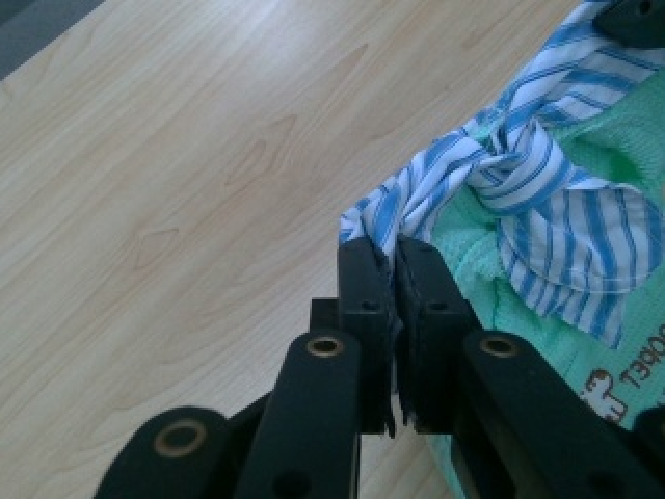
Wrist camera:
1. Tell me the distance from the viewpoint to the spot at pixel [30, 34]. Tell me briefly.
I'd say 1.058 m.
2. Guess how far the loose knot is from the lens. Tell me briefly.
Around 0.099 m.
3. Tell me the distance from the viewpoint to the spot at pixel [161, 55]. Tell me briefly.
Estimated at 0.307 m.
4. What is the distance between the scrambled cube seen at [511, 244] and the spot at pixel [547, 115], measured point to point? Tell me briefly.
I don't see the scrambled cube anywhere in the frame.
